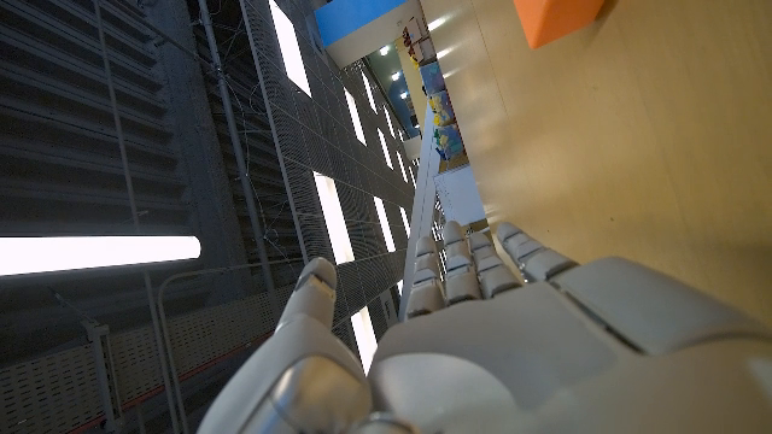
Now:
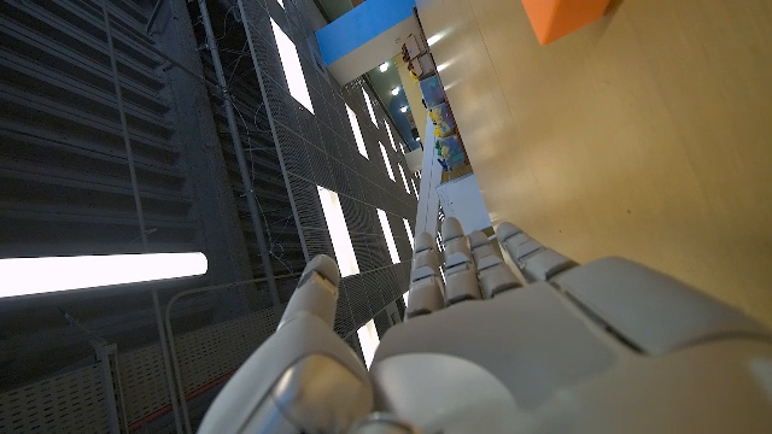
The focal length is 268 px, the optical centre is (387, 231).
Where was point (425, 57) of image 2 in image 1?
[426, 42]
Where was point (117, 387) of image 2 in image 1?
[109, 367]
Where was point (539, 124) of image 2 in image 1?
[532, 124]
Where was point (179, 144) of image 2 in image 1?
[171, 123]
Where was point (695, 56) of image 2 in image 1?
[679, 71]
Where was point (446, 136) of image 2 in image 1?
[446, 125]
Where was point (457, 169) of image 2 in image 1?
[455, 159]
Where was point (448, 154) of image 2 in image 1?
[446, 144]
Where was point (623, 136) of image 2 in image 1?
[609, 144]
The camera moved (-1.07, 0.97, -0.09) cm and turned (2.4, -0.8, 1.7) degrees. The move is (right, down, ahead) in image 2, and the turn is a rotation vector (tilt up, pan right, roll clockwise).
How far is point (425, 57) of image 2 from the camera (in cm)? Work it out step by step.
Match in image 1: (426, 42)
Lens distortion: small, but non-square pixels can throw off triangulation
Estimated depth ≈ 537.8 cm
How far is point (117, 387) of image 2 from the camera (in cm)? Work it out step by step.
Match in image 1: (109, 367)
Lens distortion: small, but non-square pixels can throw off triangulation
Estimated depth ≈ 127.1 cm
